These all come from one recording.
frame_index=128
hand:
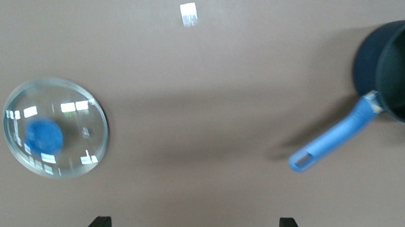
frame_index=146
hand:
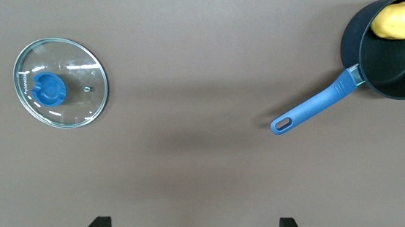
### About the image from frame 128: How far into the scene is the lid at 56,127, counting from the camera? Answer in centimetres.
42.9 cm.

